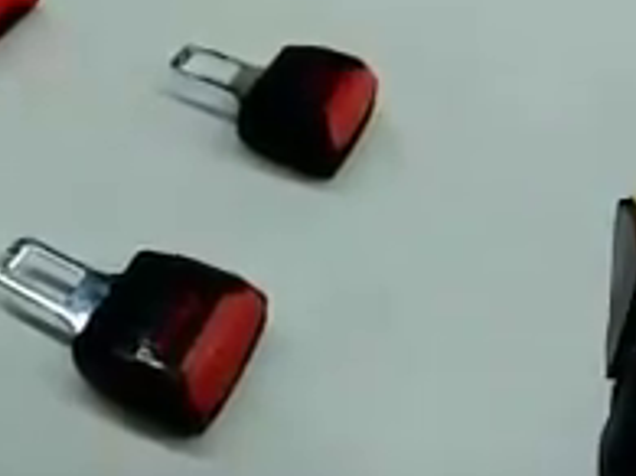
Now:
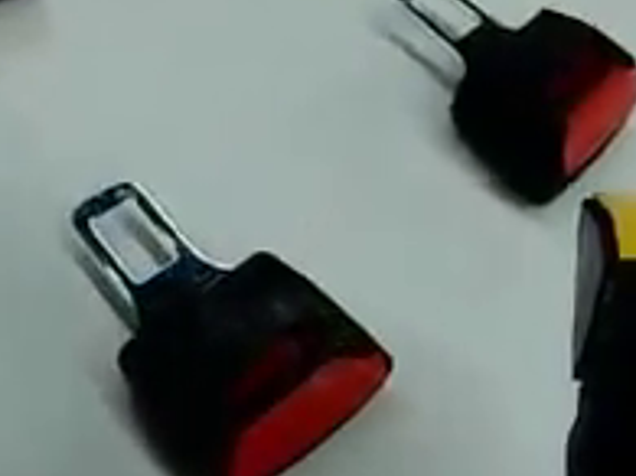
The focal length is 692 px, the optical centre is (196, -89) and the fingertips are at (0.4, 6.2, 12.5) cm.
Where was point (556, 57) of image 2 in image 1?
[302, 75]
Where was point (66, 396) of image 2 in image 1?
[28, 399]
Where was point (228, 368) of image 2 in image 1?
[156, 330]
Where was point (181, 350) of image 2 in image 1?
[118, 326]
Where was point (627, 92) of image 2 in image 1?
[366, 85]
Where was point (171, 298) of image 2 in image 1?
[90, 301]
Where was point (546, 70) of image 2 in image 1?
[298, 85]
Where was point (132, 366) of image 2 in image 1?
[82, 356]
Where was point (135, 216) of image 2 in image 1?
[41, 258]
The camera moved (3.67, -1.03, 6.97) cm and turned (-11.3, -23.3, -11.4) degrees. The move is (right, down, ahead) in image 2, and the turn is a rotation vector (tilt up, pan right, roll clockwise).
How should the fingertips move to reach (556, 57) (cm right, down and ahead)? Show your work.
Match in image 1: (302, 75)
Lens distortion: too large to triangulate
Depth by eye ≈ 19.0 cm
Right of the camera ≈ 11.1 cm
Down from the camera ≈ 4.5 cm
Offset = (right, down, depth) − fingertips = (11.1, 4.5, 19.0) − (0.4, 6.2, 12.5) = (10.7, -1.7, 6.5) cm
Is that point where the fingertips would close? no
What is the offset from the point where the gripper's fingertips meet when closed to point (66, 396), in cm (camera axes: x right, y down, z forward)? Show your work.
Match in image 1: (28, 399)
Lens distortion: significant, but it mostly cancels in the depth
Corrected for the turn = (28, 399) rotated by (11.3, 23.3, 11.4) degrees = (247, 195)
Parallax in y = 195 − 396 = -201 px
Pixels from centre = 195 − (-89) = 284 px
Depth = (focal length × move down − pixels from centre × move ahead) ÷ parallax = (692 × (-1.03) − 284 × 6.97) ÷ (-201) = (-712.76 − 1979.48) ÷ (-201) = -2692.24 ÷ (-201) = 13.4 cm
Right of the camera ≈ -3.1 cm
Down from the camera ≈ 11.7 cm
Offset = (right, down, depth) − fingertips = (-3.1, 11.7, 13.4) − (0.4, 6.2, 12.5) = (-3.5, 5.5, 0.9) cm
Is that point where the fingertips would close? no
